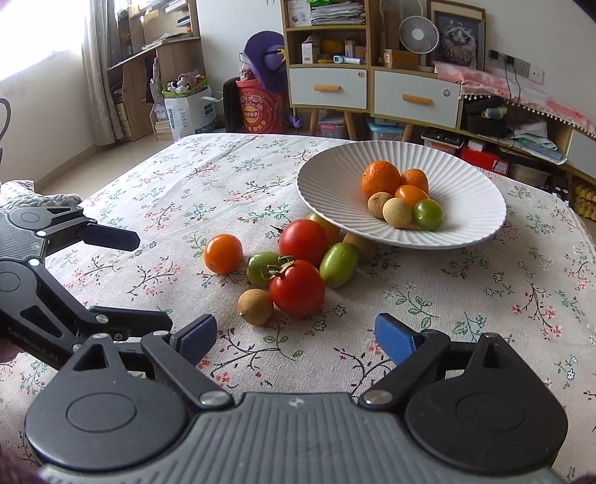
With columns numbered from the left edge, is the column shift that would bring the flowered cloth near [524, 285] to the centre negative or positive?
negative
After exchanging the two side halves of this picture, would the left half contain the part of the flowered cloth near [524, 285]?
yes
